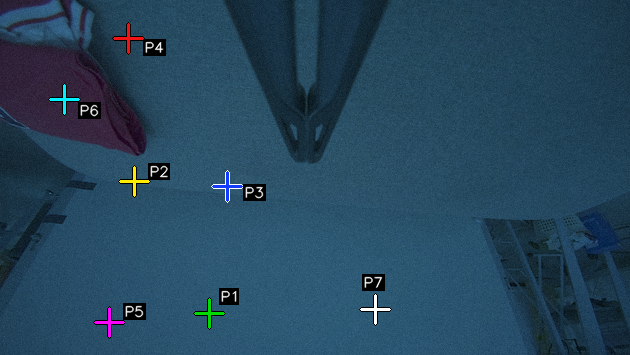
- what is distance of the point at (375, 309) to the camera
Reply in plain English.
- Looking through the camera, the point at (375, 309) is about 22.6 in away.
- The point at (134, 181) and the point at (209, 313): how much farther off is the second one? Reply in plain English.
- The point at (209, 313) is more remote from the camera than the point at (134, 181) by 2.6 in.
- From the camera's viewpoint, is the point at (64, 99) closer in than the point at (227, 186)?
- yes
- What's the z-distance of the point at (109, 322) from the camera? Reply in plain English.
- The depth of the point at (109, 322) is 17.4 in.
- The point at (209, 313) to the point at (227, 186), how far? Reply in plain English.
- The distance separating the point at (209, 313) and the point at (227, 186) is roughly 10.9 in.
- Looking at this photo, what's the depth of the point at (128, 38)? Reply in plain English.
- The point at (128, 38) appears at a camera distance of 8.1 in.
